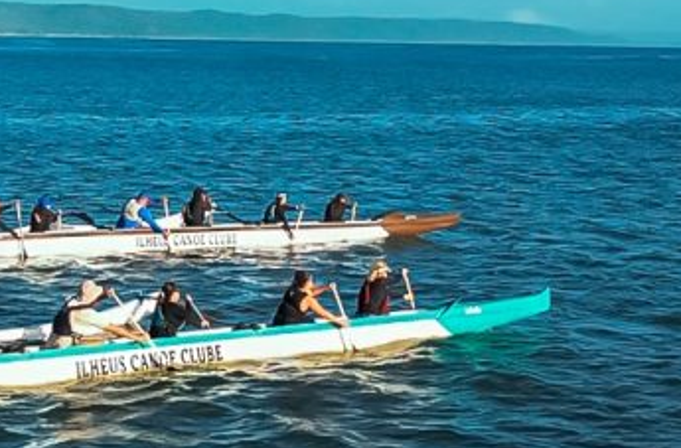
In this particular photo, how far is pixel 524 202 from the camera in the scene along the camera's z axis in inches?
1975

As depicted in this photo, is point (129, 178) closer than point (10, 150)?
Yes

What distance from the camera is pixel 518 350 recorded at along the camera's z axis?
88.4 feet

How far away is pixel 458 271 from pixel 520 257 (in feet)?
9.66

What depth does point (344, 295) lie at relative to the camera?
3264 centimetres

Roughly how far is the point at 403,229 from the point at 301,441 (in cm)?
2033

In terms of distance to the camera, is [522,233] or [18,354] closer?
[18,354]

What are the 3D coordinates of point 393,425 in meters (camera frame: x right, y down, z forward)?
(0.92, 3.48, 21.98)

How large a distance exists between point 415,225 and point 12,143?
121 ft

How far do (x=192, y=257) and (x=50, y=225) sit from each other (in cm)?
415

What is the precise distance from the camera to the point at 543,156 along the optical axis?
68370 mm

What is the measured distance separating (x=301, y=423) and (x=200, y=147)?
5048cm

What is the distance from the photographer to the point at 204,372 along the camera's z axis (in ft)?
81.7

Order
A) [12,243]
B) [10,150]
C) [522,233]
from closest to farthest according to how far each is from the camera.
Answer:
[12,243]
[522,233]
[10,150]

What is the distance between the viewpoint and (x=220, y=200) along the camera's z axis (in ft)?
163

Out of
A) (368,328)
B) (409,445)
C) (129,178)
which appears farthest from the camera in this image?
(129,178)

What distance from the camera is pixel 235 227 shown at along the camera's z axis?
124 feet

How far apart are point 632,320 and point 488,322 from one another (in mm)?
3771

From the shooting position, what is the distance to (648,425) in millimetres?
21688

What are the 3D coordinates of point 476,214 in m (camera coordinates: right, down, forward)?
(5.00, -0.35, 46.86)

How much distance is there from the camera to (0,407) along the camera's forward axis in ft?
73.9

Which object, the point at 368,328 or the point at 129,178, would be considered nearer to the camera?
the point at 368,328

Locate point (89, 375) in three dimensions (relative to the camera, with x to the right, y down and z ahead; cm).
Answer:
(-472, 287, 2403)
